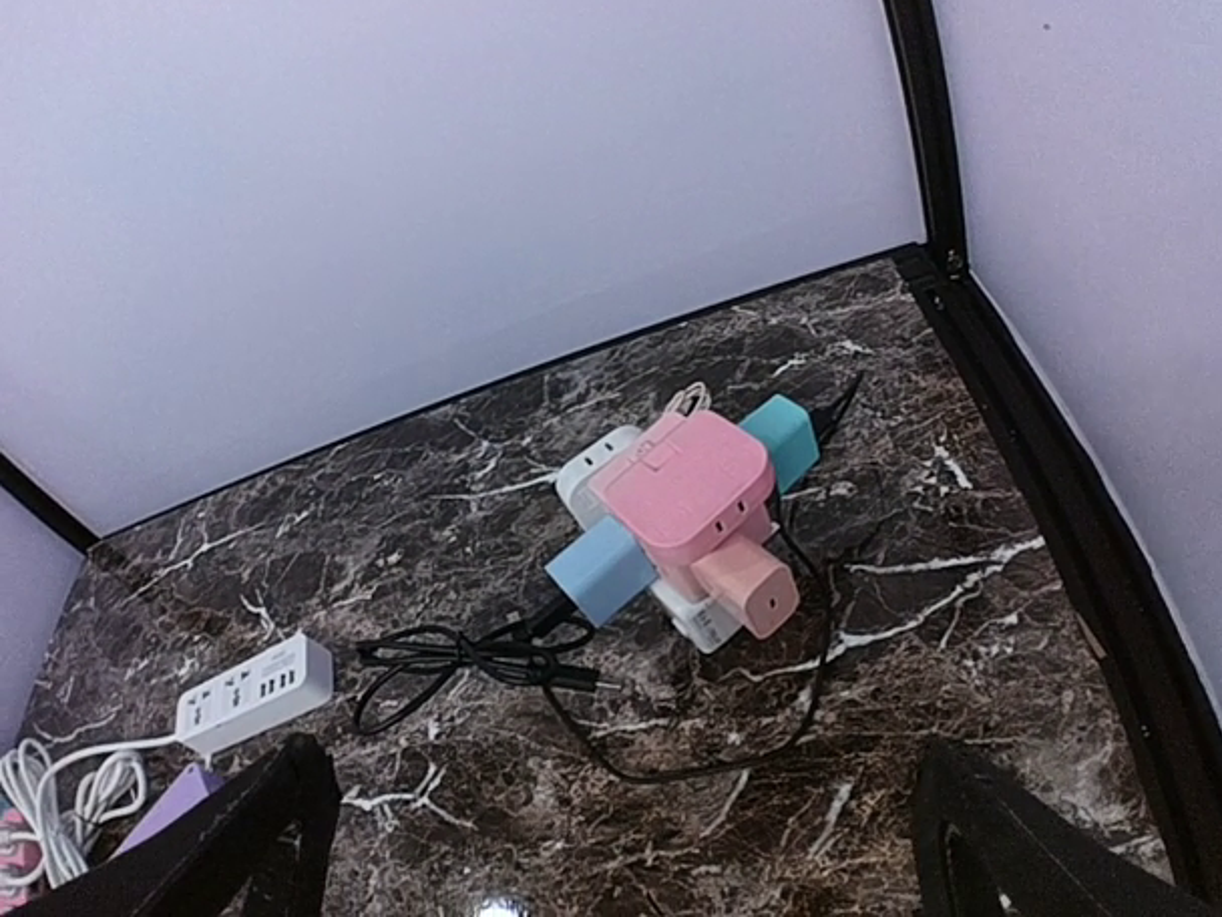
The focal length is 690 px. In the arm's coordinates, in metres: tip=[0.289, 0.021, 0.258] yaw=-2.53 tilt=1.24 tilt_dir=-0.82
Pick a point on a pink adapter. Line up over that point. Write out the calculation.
Pink adapter: at (690, 489)
Spot straight below the gripper: (827, 900)
Offset right in the picture ≈ -0.020 m
Offset up in the picture ≈ 0.157 m
Picture right, in the arm's axes = (cos(yaw), sin(yaw)) = (cos(-2.53), sin(-2.53)) = (-0.819, -0.574)
Picture up, in the arm's axes = (-sin(yaw), cos(yaw)) = (0.574, -0.819)
Move = offset right * picture right + offset up * picture up = -0.020 * (-0.819, -0.574) + 0.157 * (0.574, -0.819) = (0.106, -0.117) m
Target = tip + move = (0.289, 0.021) + (0.106, -0.117) = (0.395, -0.096) m
Length of the move = sqrt(0.106^2 + (-0.117)^2) = 0.158 m
Lined up before moving (within 0.02 m)? 0.158 >= 0.02, so no
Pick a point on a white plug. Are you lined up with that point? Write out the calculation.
White plug: at (284, 684)
Spot straight below the gripper: (827, 900)
Offset right in the picture ≈ -0.357 m
Offset up in the picture ≈ 0.148 m
Picture right, in the arm's axes = (cos(yaw), sin(yaw)) = (cos(-2.53), sin(-2.53)) = (-0.819, -0.574)
Picture up, in the arm's axes = (-sin(yaw), cos(yaw)) = (0.574, -0.819)
Move = offset right * picture right + offset up * picture up = -0.357 * (-0.819, -0.574) + 0.148 * (0.574, -0.819) = (0.377, 0.084) m
Target = tip + move = (0.289, 0.021) + (0.377, 0.084) = (0.666, 0.105) m
Length of the move = sqrt(0.377^2 + 0.084^2) = 0.386 m
Lined up (within 0.02 m)? 0.386 >= 0.02, so no
